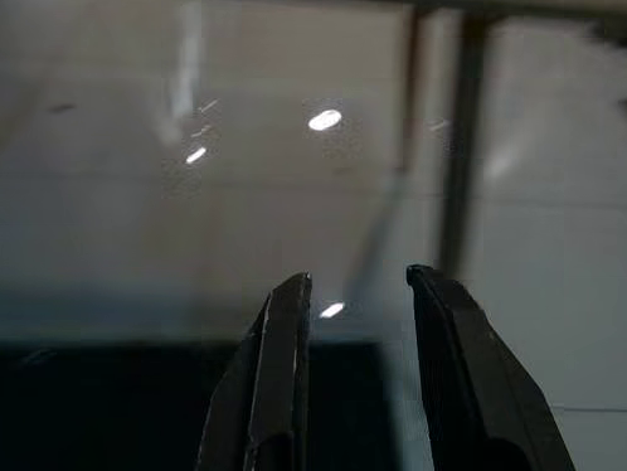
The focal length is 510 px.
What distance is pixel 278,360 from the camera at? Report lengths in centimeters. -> 7.9 cm.
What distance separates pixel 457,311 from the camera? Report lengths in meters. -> 0.085 m.
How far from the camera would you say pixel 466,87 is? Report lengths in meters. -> 0.533 m.
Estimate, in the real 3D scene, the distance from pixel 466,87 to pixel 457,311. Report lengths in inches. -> 19.6 in.
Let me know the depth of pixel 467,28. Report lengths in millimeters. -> 492 mm.
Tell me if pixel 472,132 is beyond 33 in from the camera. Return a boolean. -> False
